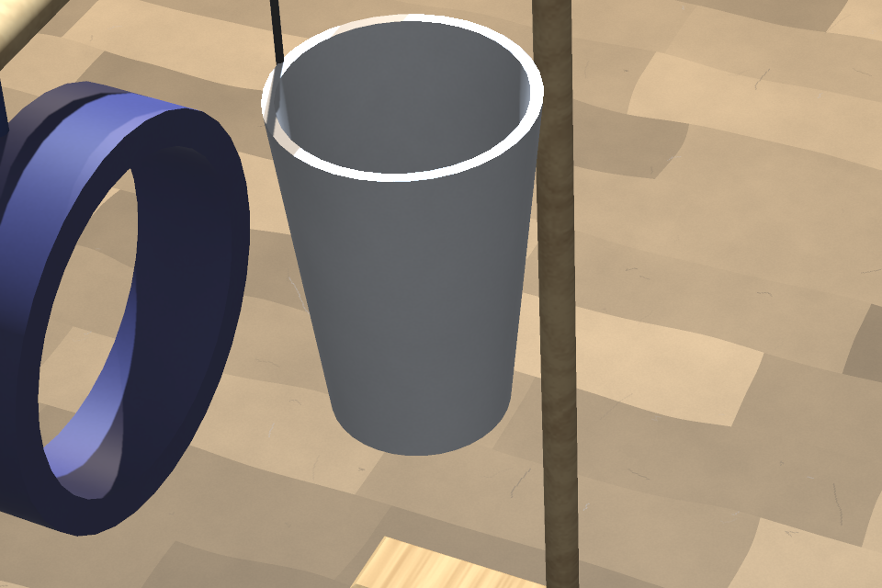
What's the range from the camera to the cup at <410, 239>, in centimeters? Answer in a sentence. It's 63.0 cm away.
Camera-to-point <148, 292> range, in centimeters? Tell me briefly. Close to 60.9 cm.
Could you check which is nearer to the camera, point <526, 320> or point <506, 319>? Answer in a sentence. The nearer one is point <506, 319>.
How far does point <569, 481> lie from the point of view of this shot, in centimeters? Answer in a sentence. It's roughly 94.0 cm from the lens.
